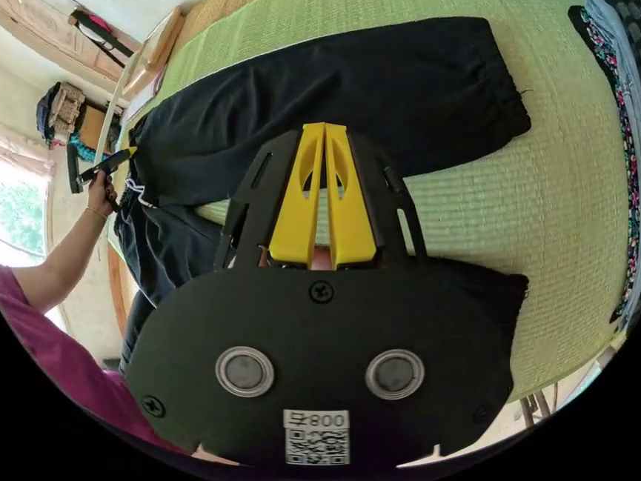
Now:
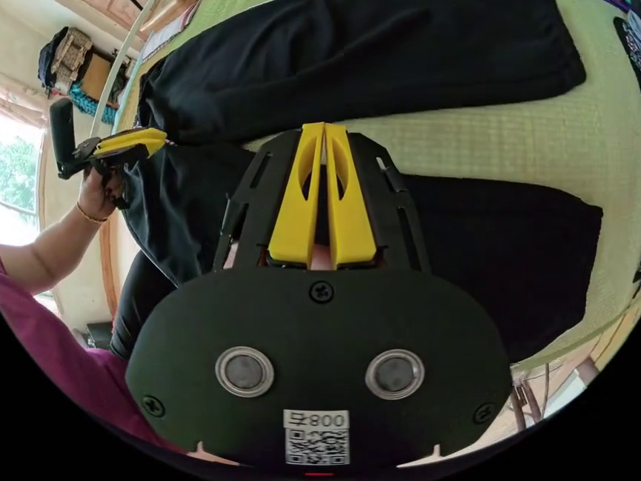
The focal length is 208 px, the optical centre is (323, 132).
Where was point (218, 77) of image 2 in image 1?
[177, 149]
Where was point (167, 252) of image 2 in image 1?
[154, 289]
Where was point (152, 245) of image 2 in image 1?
[143, 283]
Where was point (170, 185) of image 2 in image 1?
[153, 238]
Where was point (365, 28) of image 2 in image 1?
[269, 105]
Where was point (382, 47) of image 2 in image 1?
[279, 124]
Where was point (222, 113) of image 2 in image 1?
[180, 182]
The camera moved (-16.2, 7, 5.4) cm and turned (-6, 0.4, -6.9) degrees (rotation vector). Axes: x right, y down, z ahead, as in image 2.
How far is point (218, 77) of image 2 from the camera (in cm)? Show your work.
Match in image 1: (177, 149)
Lens distortion: too large to triangulate
Estimated depth ≈ 42.3 cm
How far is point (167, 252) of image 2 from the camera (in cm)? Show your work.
Match in image 1: (154, 289)
Lens distortion: too large to triangulate
Estimated depth ≈ 32.9 cm
